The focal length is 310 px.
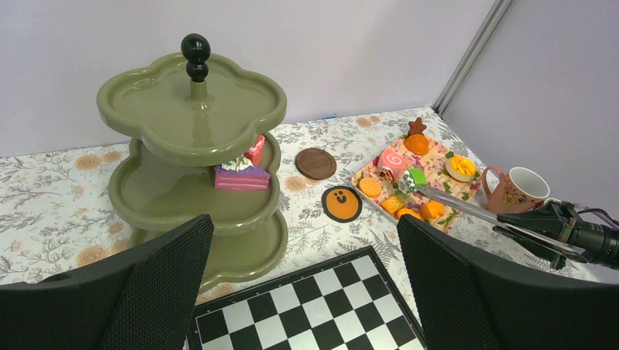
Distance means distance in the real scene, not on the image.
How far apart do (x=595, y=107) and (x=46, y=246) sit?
101.5 centimetres

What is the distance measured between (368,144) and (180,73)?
0.479m

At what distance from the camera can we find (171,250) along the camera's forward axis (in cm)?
10.2

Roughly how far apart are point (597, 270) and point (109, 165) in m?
0.987

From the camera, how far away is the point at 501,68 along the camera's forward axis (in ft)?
2.551

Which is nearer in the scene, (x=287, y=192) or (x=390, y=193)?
(x=287, y=192)

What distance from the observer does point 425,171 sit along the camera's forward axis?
2.385 feet

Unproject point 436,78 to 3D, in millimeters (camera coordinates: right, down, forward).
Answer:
(348, -277, 864)

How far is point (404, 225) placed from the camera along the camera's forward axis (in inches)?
5.59

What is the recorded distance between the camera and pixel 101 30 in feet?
1.507

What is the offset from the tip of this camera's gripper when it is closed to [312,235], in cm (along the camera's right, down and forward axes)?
(0.4, 8.4, 41.3)

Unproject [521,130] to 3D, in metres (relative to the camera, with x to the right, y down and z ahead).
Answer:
(0.518, -0.119, 0.765)

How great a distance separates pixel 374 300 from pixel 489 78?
2.177ft

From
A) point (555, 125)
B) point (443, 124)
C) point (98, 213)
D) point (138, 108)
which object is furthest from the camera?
point (443, 124)

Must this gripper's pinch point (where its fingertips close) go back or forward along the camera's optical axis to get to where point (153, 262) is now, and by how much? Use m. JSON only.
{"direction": "back", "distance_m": 0.060}

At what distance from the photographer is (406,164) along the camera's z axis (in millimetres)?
690

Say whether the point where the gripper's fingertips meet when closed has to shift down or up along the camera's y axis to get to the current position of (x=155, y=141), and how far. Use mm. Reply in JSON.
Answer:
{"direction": "up", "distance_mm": 54}

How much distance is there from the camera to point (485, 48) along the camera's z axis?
80.3cm

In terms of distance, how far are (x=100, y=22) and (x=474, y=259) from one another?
56.3cm

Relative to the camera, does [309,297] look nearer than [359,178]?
Yes

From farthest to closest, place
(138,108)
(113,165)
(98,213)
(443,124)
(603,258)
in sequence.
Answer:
(443,124) > (113,165) > (98,213) > (603,258) > (138,108)

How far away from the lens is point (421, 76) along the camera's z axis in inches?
32.68

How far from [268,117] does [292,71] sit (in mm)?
336

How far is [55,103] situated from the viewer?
0.510 m

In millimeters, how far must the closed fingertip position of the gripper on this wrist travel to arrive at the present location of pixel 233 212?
268

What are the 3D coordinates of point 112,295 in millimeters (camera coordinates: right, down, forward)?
(-45, 27, 71)

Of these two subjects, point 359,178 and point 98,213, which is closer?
point 98,213
